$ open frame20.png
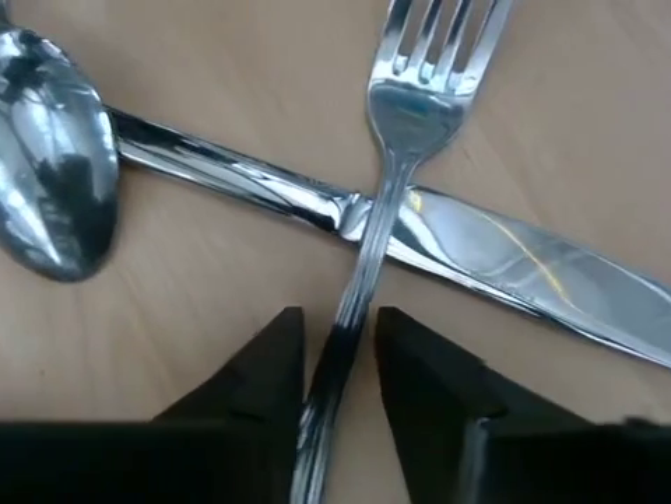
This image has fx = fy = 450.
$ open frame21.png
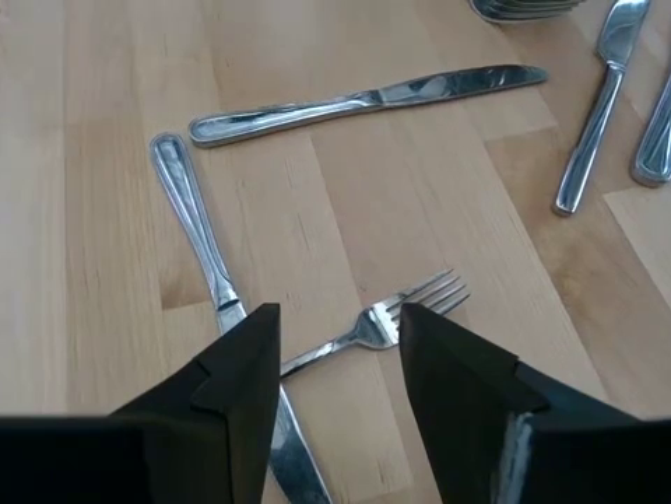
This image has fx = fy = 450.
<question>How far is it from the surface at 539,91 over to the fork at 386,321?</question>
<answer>Around 17.5 cm.</answer>
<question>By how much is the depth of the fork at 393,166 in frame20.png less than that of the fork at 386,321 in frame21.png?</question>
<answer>11.2 cm.</answer>
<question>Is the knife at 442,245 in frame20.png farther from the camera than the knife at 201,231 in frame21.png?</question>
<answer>No.</answer>
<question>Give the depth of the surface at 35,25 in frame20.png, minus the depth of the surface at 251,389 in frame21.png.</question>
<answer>3.8 cm.</answer>
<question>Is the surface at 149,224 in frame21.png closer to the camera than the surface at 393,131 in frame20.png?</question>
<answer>No.</answer>
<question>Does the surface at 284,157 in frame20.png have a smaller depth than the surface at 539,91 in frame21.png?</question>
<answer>Yes.</answer>
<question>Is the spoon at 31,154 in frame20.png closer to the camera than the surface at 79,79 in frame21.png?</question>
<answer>Yes.</answer>
